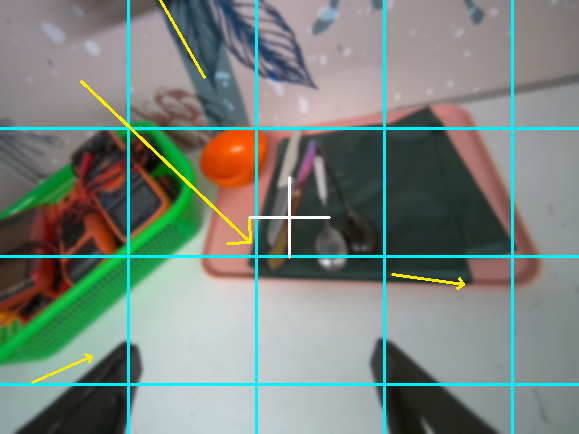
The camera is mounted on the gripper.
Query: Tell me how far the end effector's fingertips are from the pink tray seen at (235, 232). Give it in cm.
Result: around 28.1 centimeters
